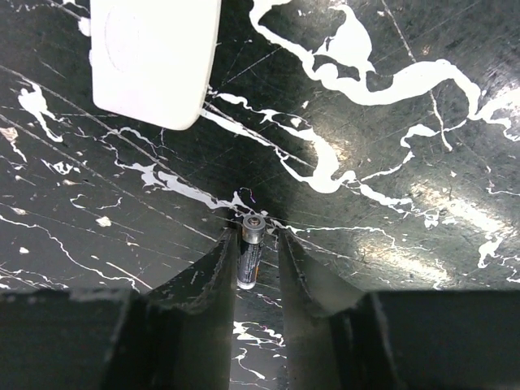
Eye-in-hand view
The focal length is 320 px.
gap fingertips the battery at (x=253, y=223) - 1.0cm
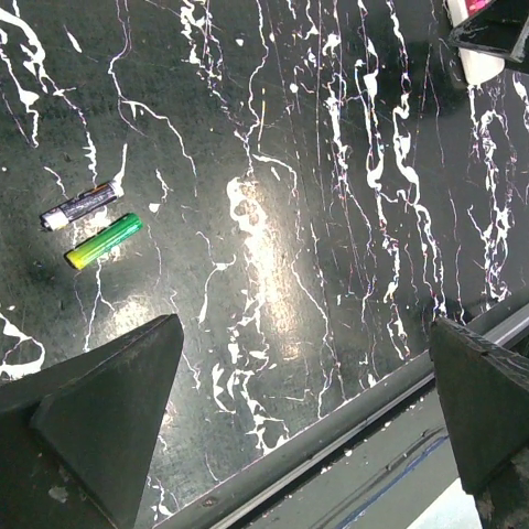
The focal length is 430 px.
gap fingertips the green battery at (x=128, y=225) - 14.5cm
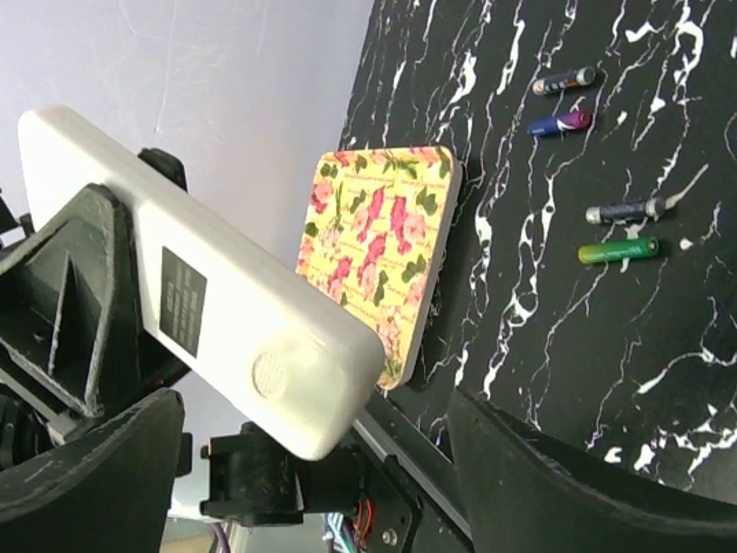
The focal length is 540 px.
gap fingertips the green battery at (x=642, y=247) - 22.5cm
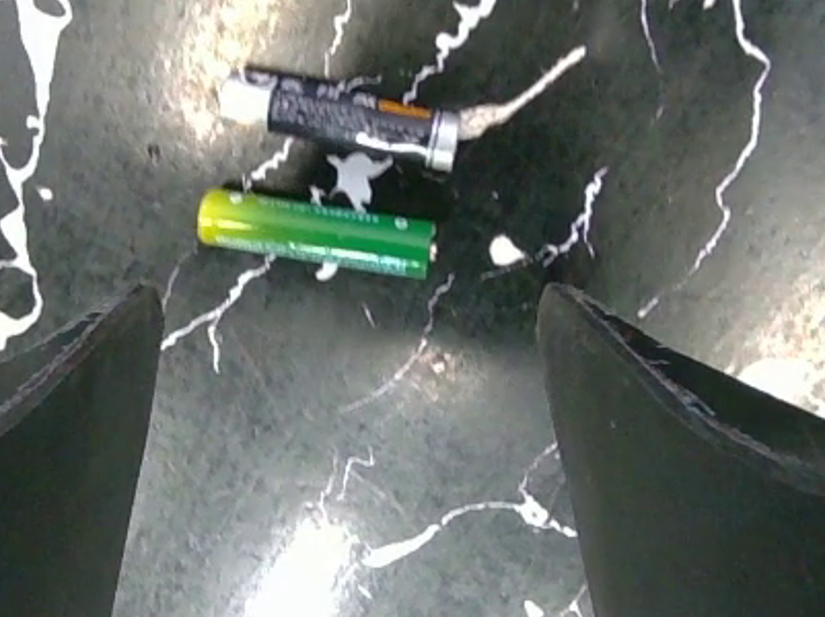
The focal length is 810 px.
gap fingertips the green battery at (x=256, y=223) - 2.4cm
